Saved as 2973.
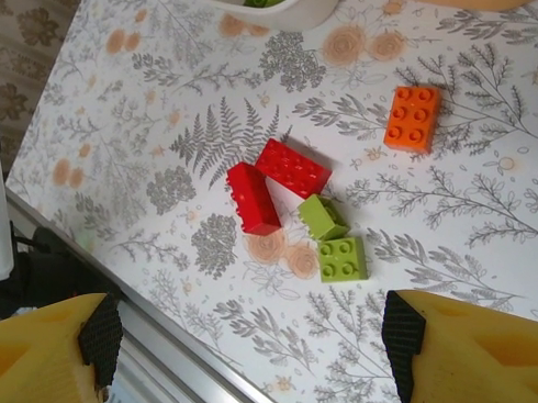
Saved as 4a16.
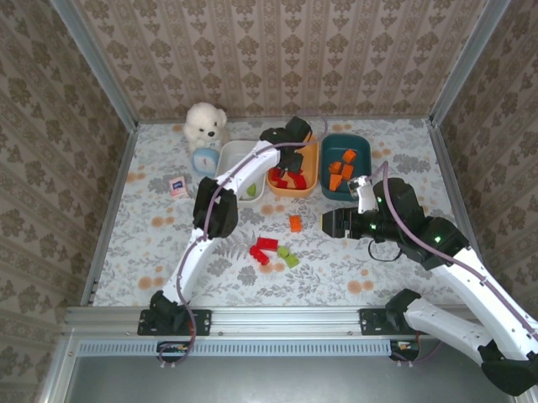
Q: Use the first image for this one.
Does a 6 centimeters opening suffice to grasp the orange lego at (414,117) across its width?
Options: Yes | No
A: Yes
